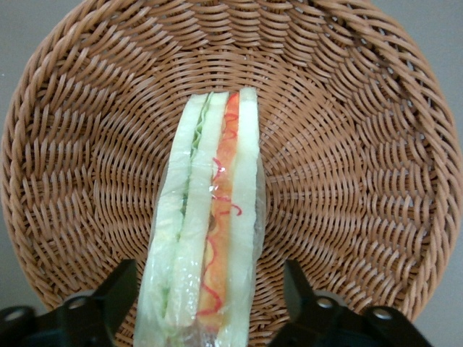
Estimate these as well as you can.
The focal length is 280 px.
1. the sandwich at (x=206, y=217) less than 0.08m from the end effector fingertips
yes
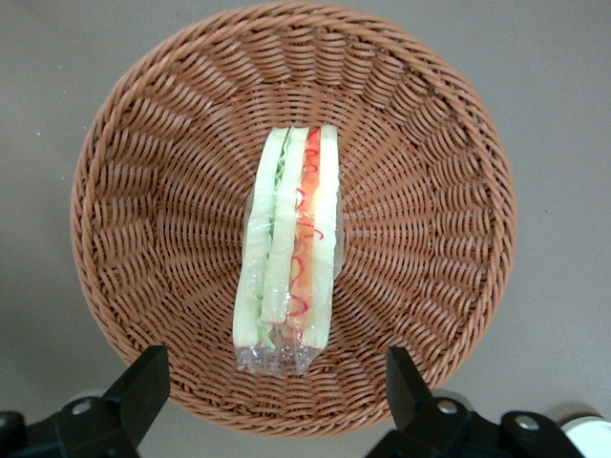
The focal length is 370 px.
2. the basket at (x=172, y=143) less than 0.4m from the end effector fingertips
yes
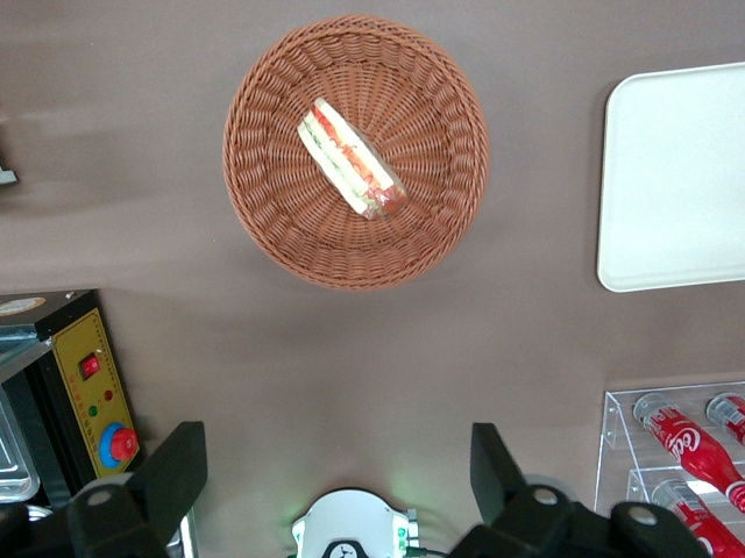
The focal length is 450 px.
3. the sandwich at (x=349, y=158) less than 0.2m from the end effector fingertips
no
